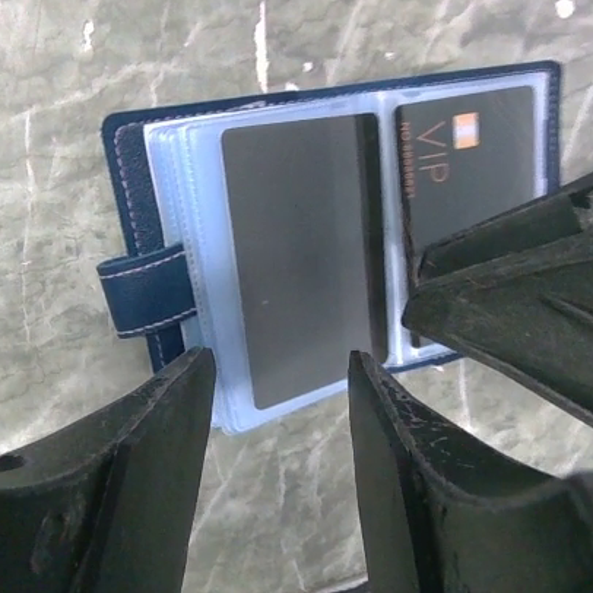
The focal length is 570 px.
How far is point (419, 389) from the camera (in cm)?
22.8
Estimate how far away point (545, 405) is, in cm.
26.1
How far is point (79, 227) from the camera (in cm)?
16.2
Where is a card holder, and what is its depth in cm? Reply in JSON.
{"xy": [289, 211], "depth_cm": 17.0}
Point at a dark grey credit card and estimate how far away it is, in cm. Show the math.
Pixel: (301, 178)
Edge pixels: (298, 122), (328, 384)
Apparent span = √((328 − 298)² + (384 − 122)²) = 264 px
Actual span ≈ 8.5 cm
Distance from the camera = focal length × actual span / apparent span = 570 × 8.5 / 264 = 18.4 cm
